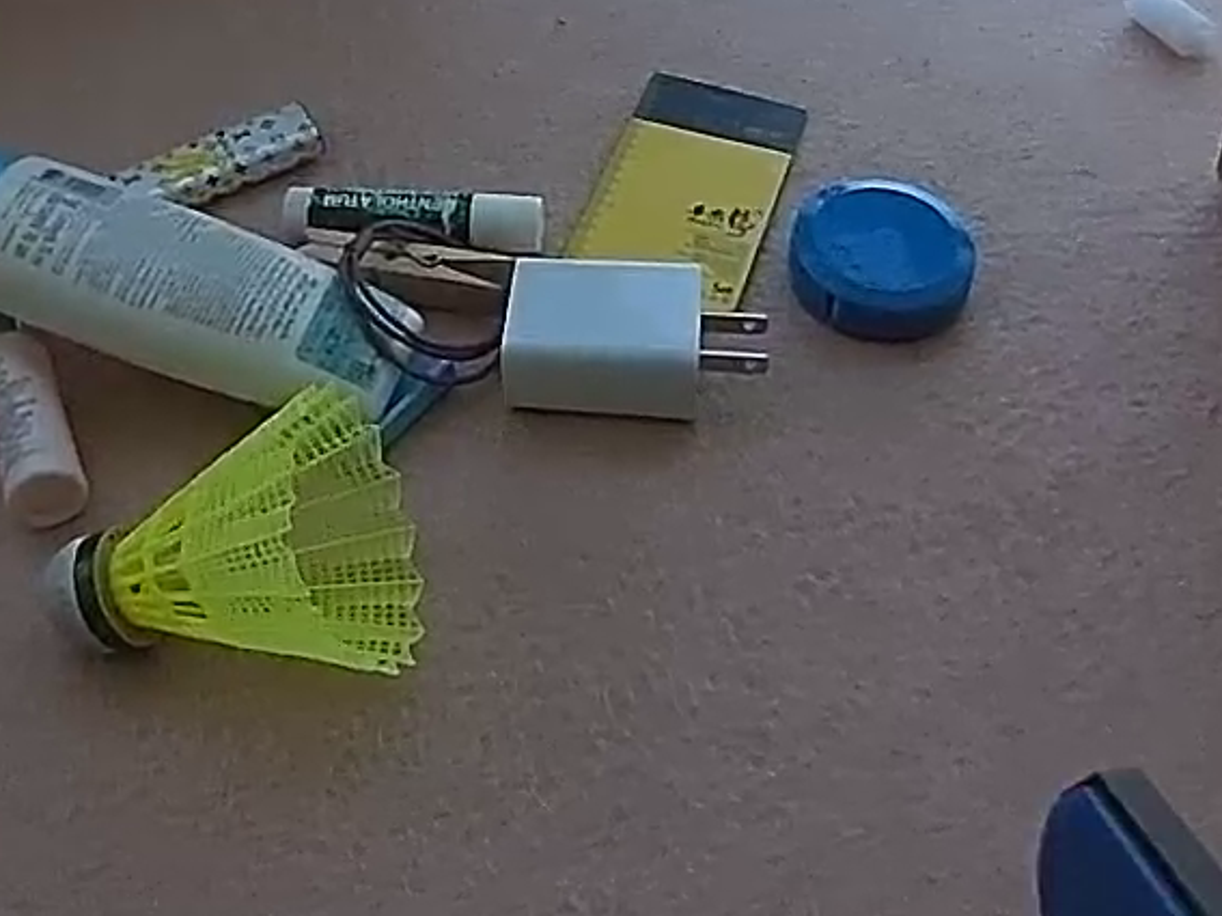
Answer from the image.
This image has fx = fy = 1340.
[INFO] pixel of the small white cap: (x=1167, y=20)
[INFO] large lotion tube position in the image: (x=147, y=287)
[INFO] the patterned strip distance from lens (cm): 38.0
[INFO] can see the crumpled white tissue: 0.
